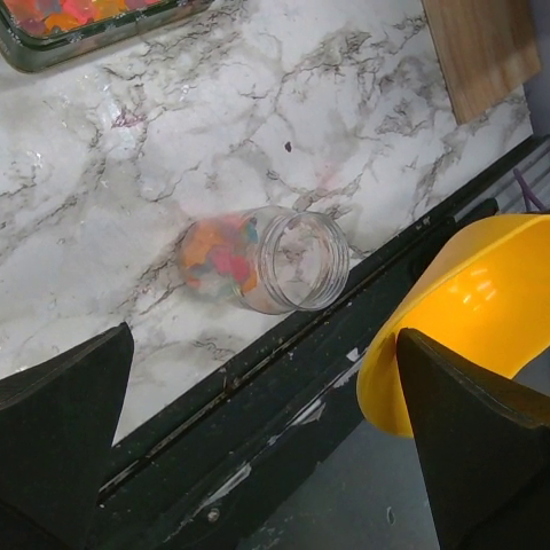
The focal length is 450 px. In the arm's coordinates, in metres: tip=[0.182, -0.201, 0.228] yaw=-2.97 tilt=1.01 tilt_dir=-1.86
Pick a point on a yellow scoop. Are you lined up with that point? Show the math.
Yellow scoop: pixel (517, 275)
Going straight down, the gripper lands at: (100, 304)
Gap right in the picture ≈ 0.107 m
Gap up in the picture ≈ 0.020 m
Picture right, in the arm's axes = (cos(yaw), sin(yaw)) = (cos(-2.97), sin(-2.97)) = (-0.985, -0.171)
Picture up, in the arm's axes = (-sin(yaw), cos(yaw)) = (0.171, -0.985)
Move = gap right * picture right + gap up * picture up = 0.107 * (-0.985, -0.171) + 0.020 * (0.171, -0.985) = (-0.102, -0.038) m
New position = tip + move = (0.182, -0.201) + (-0.102, -0.038) = (0.080, -0.239) m
Length of the move = sqrt((-0.102)^2 + (-0.038)^2) = 0.109 m
Lined up (within 0.02 m)? 0.109 >= 0.02, so no
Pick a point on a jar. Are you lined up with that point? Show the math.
Jar: pixel (277, 260)
Going straight down, the gripper lands at: (100, 304)
Gap right in the picture ≈ 0.068 m
Gap up in the picture ≈ 0.030 m
Picture right, in the arm's axes = (cos(yaw), sin(yaw)) = (cos(-2.97), sin(-2.97)) = (-0.985, -0.171)
Picture up, in the arm's axes = (-sin(yaw), cos(yaw)) = (0.171, -0.985)
Move = gap right * picture right + gap up * picture up = 0.068 * (-0.985, -0.171) + 0.030 * (0.171, -0.985) = (-0.062, -0.041) m
New position = tip + move = (0.182, -0.201) + (-0.062, -0.041) = (0.120, -0.242) m
Length of the move = sqrt((-0.062)^2 + (-0.041)^2) = 0.074 m
Lined up (within 0.02 m)? 0.074 >= 0.02, so no
